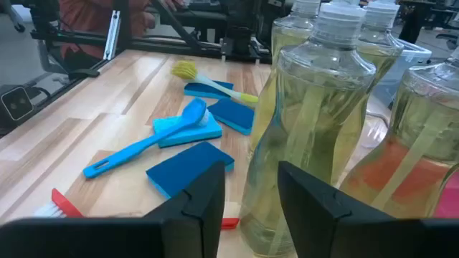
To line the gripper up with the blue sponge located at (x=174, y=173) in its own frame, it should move 80 millimeters to the left and 98 millimeters down.
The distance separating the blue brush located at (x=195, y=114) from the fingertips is 288 millimeters.
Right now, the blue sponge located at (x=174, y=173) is 202 millimeters from the gripper tips.
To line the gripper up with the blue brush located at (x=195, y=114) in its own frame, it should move 67 millimeters to the left and 56 millimeters down.
